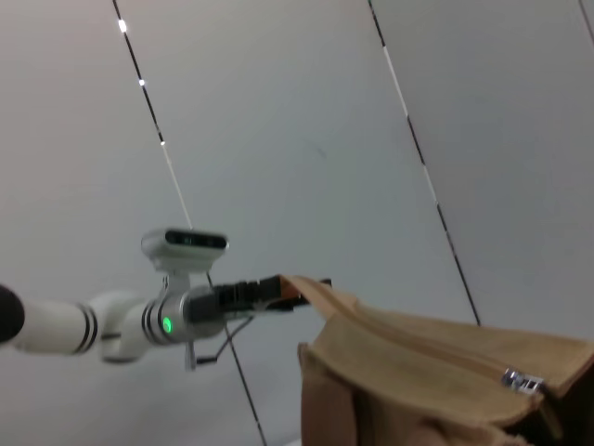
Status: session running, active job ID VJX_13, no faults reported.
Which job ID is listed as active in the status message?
The active job ID is VJX_13.
Tell me: point (96, 223) or the slider at (522, 379), which is nearer the camera? Answer in JSON.
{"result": "slider at (522, 379)"}
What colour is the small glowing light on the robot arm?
Green
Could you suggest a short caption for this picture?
Robot arm lifting a zippered fabric bag
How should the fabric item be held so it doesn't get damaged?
Grip the cloth gently, without yanking
